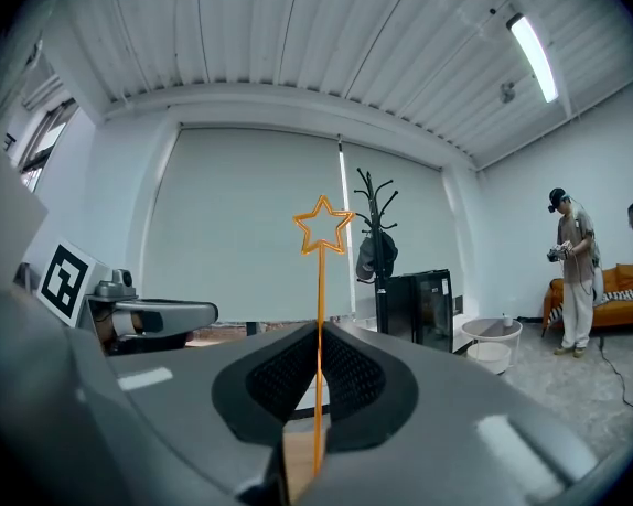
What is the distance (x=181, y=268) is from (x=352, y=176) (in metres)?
1.737

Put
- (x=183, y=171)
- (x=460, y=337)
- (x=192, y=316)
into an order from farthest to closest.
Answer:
(x=460, y=337), (x=183, y=171), (x=192, y=316)

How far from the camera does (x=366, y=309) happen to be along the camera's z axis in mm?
1398

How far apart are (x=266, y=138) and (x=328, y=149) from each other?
2.105 feet

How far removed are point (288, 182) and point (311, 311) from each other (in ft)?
3.653

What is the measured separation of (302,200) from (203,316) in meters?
1.354

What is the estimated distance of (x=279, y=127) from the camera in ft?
4.712

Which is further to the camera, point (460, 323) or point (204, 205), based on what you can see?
point (460, 323)

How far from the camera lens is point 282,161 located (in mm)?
1407

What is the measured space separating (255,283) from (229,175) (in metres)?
0.946

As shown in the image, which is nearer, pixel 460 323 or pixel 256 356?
pixel 256 356

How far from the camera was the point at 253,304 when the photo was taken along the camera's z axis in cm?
119.2

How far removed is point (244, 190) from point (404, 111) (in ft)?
6.559

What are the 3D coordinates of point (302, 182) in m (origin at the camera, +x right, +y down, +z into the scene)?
(-0.129, -0.638, 1.426)

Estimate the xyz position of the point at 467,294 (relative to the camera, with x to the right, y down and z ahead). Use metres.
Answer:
(1.965, 0.588, 1.706)

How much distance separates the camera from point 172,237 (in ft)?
3.608

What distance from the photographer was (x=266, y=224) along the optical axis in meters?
1.299

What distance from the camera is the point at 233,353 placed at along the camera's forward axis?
6.6 centimetres

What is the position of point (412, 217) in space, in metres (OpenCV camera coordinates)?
(1.089, -0.389, 1.682)

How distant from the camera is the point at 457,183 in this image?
5.881 feet

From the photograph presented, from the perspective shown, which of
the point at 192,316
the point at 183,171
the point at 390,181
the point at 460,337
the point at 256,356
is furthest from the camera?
the point at 460,337

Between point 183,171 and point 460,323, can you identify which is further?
point 460,323

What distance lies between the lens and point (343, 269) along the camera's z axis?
4.602 ft
